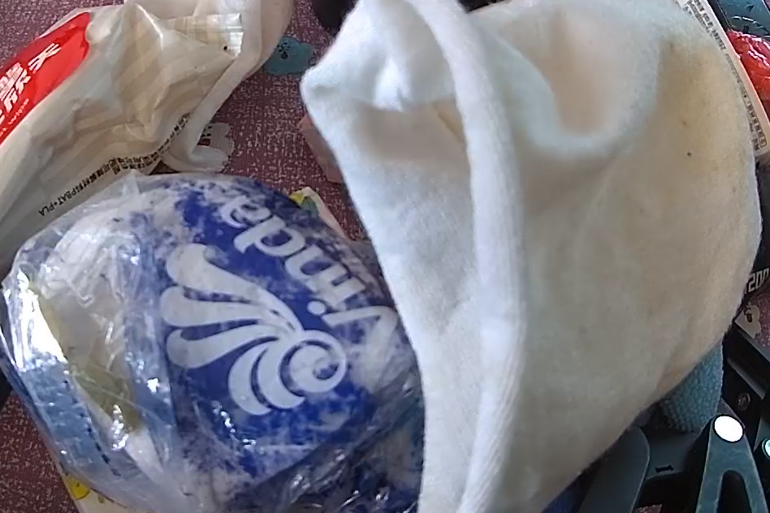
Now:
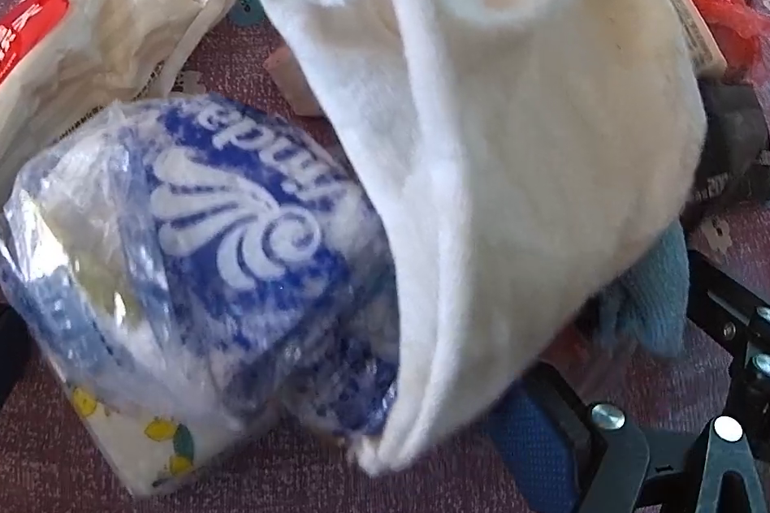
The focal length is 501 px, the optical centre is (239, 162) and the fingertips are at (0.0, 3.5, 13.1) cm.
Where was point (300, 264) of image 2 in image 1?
[320, 397]
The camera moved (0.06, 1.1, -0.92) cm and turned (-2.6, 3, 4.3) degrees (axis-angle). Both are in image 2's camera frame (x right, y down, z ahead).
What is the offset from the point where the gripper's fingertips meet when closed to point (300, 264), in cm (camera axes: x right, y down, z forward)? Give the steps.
Same point in image 1: (320, 397)
Lens distortion: too large to triangulate
Depth ≈ 6.6 cm
Right of the camera = (x − centre x) × depth ÷ focal length = (300 − 239) × 6.6 ÷ 501 = 0.8 cm
Down from the camera = (y − centre y) × depth ÷ focal length = (264 − 162) × 6.6 ÷ 501 = 1.3 cm
From the fingertips = (right, down, depth) − fingertips = (0.8, 1.3, 6.6) − (0.0, 3.5, 13.1) = (0.8, -2.2, -6.5) cm
Would closing now pinch that exact spot? no
